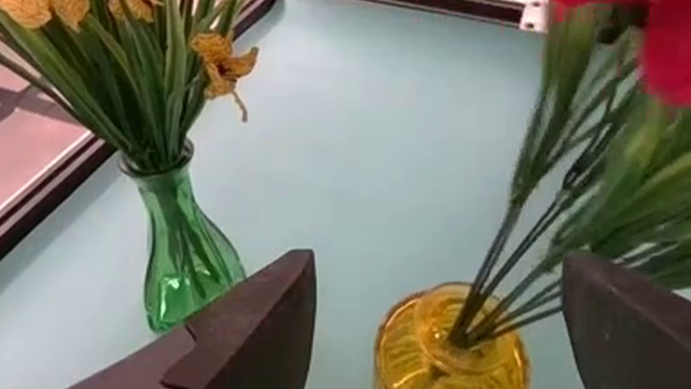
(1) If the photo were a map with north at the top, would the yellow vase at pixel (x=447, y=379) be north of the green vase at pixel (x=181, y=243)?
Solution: no
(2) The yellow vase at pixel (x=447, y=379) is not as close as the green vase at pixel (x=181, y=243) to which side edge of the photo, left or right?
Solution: left
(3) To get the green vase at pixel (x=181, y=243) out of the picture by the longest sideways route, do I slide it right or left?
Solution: right
